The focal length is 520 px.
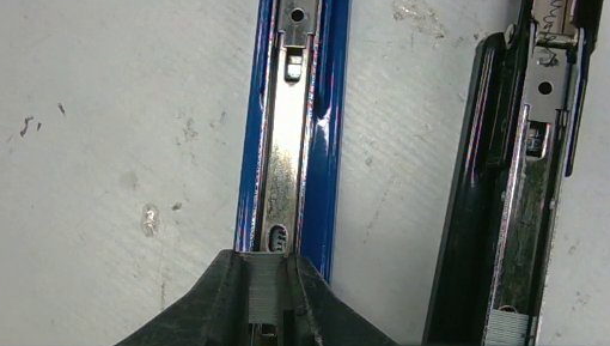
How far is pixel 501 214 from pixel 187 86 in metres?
0.118

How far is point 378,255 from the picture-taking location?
0.616ft

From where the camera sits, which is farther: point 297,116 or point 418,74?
point 418,74

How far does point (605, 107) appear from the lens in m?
0.185

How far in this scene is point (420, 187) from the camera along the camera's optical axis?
0.188 meters

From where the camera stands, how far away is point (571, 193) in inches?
7.26

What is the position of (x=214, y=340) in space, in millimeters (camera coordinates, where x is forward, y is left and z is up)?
(81, 15, -27)

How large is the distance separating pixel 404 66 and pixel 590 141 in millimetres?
69

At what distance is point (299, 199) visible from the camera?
0.158 meters

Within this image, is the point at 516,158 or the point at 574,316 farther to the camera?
the point at 574,316

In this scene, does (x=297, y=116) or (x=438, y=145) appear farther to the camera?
(x=438, y=145)

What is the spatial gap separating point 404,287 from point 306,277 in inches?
3.10

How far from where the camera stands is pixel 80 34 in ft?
0.648

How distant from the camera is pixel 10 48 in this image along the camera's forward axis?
19.9cm

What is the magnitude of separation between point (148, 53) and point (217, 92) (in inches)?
1.21

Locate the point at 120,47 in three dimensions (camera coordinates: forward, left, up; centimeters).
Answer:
(19.6, 7.1, 4.8)

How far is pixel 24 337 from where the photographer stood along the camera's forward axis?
195 mm

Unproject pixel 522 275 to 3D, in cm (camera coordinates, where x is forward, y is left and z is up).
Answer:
(15.7, -6.5, -3.1)

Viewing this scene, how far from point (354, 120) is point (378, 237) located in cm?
4.3

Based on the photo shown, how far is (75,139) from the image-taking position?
0.644 ft

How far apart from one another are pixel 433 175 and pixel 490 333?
0.057 m
